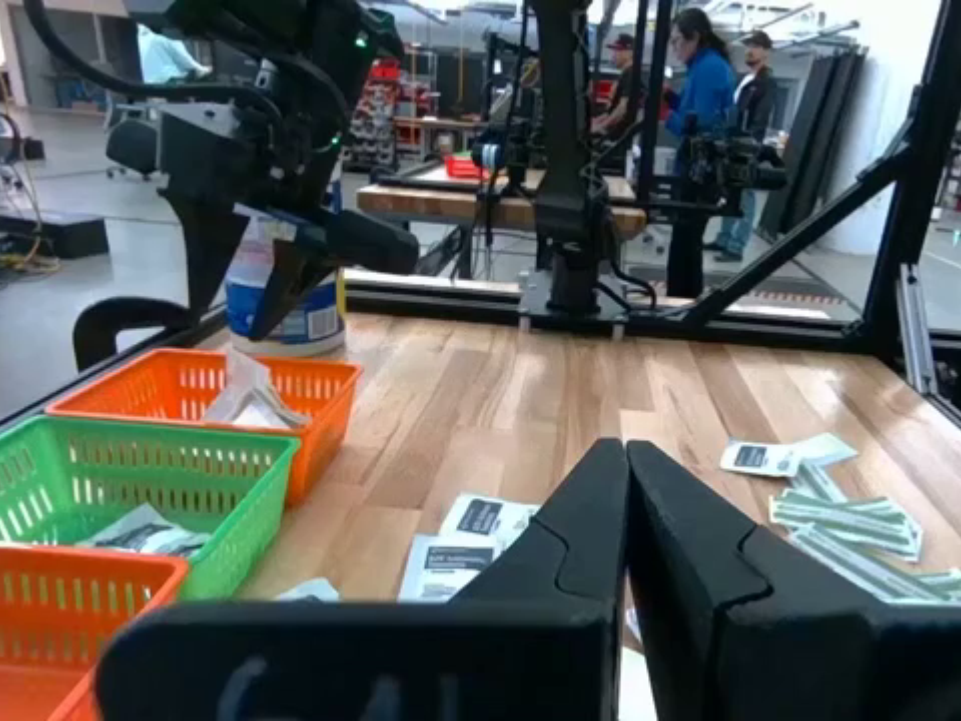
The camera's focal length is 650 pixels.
Query: Along the direction of approach, how far does the orange basket near (33,607) lie ahead of the tips? [meters] Answer in JSON.
Result: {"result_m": 0.118}
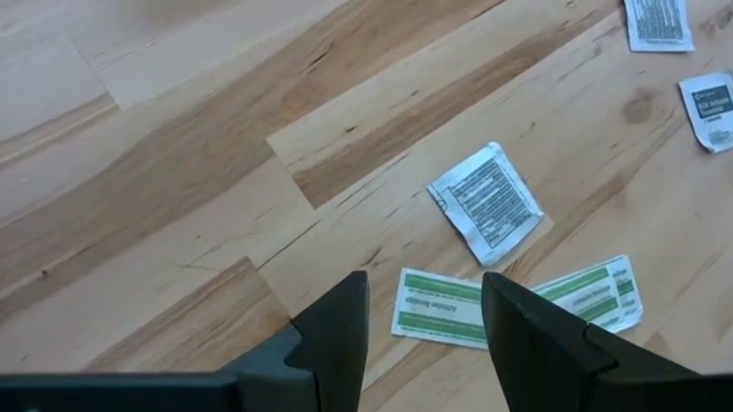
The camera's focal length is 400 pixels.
Query: Along the direction of approach, how far does the white printed packet near (710,92) lie ahead of the tips? [meters] Answer in JSON.
Result: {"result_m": 0.209}
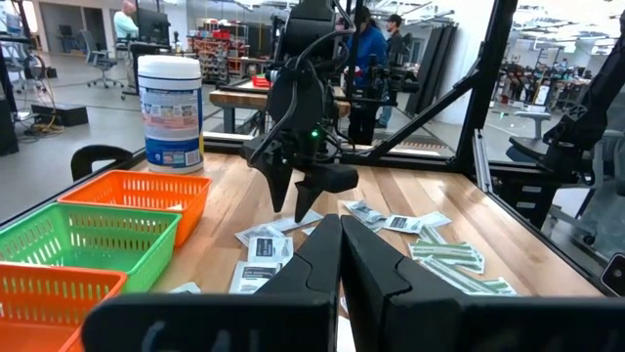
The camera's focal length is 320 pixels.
Query: Along the direction of approach, how far does the orange basket near (51,294) lie ahead of the tips? [meters] Answer in JSON.
Result: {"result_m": 0.118}
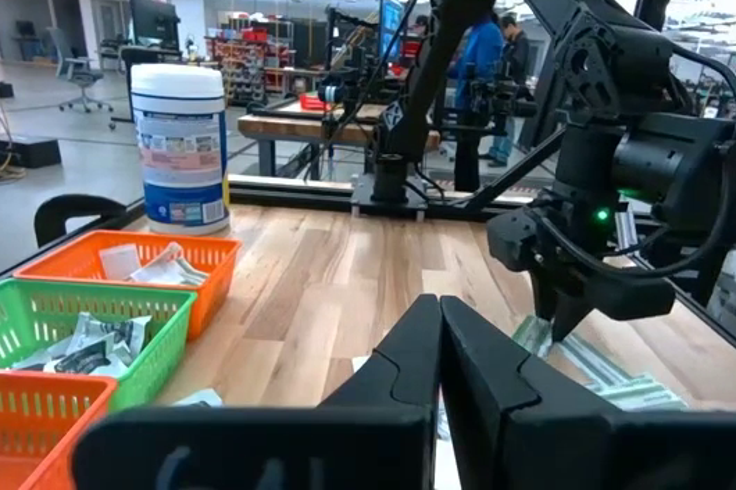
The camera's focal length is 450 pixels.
Query: Along the direction of approach, how far does the orange basket near (25,411) lie ahead of the tips? [meters] Answer in JSON.
Result: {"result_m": 0.115}
